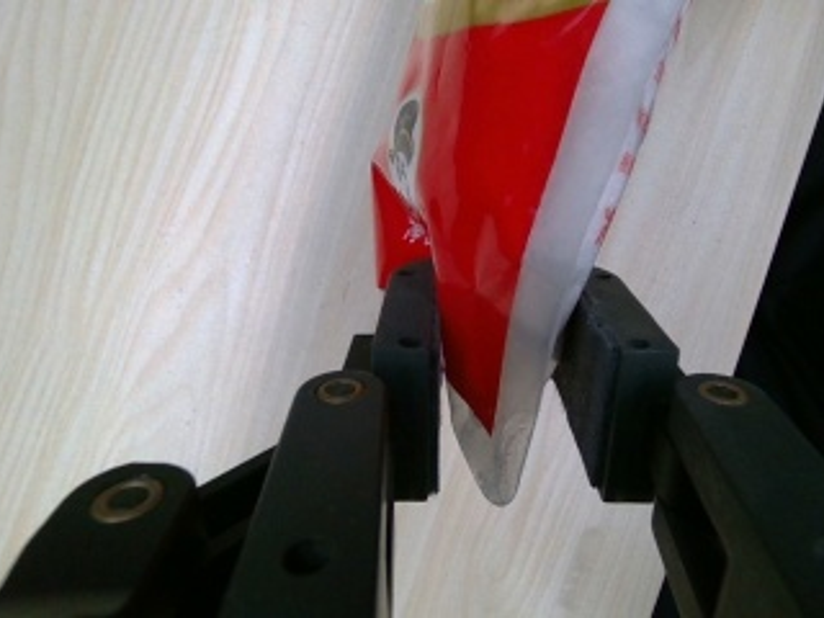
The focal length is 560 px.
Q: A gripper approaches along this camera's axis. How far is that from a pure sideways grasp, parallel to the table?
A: 84 degrees
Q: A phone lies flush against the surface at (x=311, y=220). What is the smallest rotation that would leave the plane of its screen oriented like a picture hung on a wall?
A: 90 degrees
